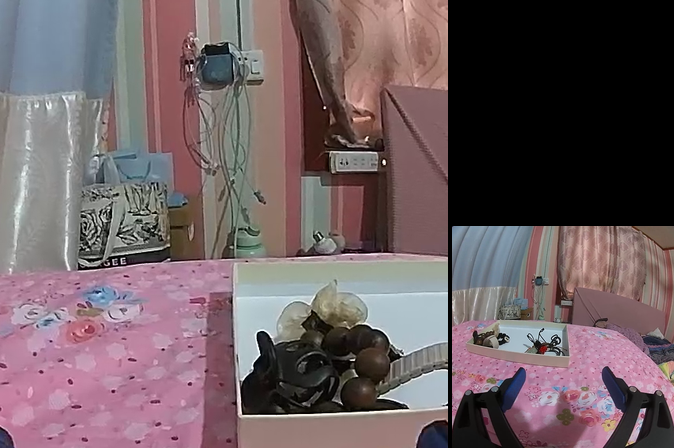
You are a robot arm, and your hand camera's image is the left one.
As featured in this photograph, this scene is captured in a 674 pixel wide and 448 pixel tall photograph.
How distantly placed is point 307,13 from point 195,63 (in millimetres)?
346

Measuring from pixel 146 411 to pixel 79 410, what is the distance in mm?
43

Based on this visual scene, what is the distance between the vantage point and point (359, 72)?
1.356 m

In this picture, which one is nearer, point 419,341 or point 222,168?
point 419,341

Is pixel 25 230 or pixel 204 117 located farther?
pixel 204 117

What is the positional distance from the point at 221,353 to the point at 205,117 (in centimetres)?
110.6

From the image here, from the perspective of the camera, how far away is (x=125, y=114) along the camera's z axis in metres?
1.381

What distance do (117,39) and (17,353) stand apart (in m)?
1.185

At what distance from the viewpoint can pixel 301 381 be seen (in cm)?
24.9

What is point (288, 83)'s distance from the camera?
1364 millimetres

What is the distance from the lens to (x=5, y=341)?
1.172 ft

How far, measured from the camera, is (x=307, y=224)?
1.443 meters

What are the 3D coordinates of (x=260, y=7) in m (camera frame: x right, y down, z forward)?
(0.108, -0.630, 1.316)

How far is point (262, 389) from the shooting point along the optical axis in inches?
10.27

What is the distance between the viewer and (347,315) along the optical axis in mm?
310

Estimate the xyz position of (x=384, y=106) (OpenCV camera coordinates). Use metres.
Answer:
(0.455, -0.342, 1.315)

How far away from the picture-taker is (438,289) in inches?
17.90

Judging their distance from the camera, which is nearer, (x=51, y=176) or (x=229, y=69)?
(x=51, y=176)

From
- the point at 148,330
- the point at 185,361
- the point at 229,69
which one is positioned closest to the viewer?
the point at 185,361

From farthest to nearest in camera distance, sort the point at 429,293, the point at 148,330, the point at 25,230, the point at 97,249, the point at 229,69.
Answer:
the point at 229,69, the point at 97,249, the point at 25,230, the point at 429,293, the point at 148,330

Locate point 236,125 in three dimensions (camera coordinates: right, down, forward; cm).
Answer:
(3.7, -28.3, 138.8)

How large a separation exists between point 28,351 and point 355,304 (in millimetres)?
244

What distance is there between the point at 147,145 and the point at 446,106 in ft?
2.904
